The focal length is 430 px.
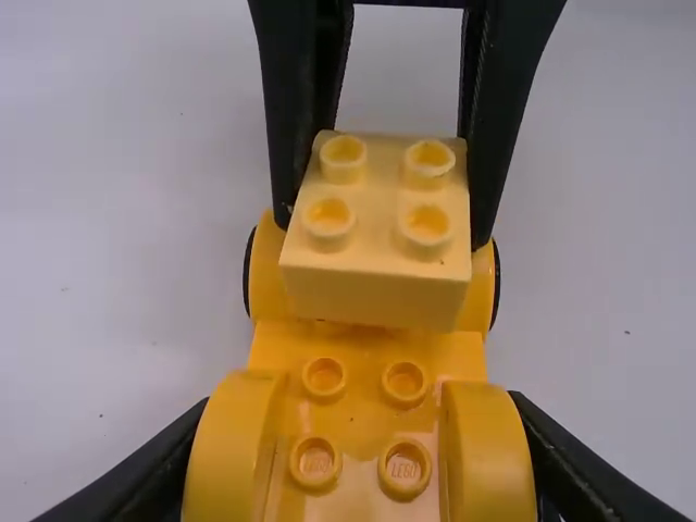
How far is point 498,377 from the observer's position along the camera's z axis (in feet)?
0.358

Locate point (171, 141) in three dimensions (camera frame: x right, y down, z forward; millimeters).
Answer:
(-74, -49, 169)

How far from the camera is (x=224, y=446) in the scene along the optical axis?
0.068 meters

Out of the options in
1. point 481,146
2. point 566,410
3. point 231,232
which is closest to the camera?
point 481,146

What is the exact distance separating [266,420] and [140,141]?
14.0 cm

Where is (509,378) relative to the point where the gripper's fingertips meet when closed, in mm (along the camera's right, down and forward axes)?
(39, -5, 14)

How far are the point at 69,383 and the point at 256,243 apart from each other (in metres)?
0.061

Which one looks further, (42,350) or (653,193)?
(653,193)

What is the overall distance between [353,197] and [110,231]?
98 mm

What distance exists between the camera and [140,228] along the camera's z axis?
0.458ft

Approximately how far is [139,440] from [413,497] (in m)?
0.065

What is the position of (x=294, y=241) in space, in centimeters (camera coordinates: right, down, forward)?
(-1.2, -0.4, 7.8)

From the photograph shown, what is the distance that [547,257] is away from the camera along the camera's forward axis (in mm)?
134

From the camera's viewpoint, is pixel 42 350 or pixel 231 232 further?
pixel 231 232

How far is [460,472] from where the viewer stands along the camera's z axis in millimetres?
67

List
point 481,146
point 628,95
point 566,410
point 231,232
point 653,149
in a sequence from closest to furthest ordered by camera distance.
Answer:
point 481,146 → point 566,410 → point 231,232 → point 653,149 → point 628,95

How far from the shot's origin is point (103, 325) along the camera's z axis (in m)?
0.117

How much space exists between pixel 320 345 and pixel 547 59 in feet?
0.659

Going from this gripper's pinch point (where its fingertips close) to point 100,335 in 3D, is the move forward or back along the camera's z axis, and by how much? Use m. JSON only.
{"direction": "forward", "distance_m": 0.020}

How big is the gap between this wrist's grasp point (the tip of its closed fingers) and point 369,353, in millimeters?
15

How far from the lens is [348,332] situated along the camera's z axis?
99mm

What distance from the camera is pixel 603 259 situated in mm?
134

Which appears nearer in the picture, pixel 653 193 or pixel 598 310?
pixel 598 310

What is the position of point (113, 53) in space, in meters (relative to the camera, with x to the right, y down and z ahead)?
(-0.124, -0.107, 0.213)

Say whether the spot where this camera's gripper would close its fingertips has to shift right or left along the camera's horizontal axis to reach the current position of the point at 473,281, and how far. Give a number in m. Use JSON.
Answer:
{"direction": "right", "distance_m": 0.026}

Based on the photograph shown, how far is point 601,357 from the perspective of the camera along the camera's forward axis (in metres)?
0.113

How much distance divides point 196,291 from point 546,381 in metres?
0.100
